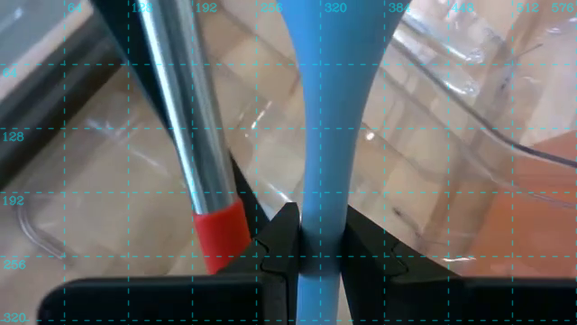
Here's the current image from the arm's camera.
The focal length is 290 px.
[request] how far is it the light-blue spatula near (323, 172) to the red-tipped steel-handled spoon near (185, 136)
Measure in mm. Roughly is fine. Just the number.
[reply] 51
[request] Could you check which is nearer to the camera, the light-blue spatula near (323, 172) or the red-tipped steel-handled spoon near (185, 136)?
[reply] light-blue spatula
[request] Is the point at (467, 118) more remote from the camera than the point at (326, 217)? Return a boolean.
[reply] true
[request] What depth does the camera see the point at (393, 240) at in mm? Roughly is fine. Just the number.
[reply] 75
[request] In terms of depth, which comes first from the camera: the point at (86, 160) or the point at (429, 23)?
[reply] point at (86, 160)
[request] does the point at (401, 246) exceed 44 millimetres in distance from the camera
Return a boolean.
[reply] true
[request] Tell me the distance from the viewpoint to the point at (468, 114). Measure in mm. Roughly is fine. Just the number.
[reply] 237
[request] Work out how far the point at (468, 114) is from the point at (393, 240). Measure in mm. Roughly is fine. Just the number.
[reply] 211
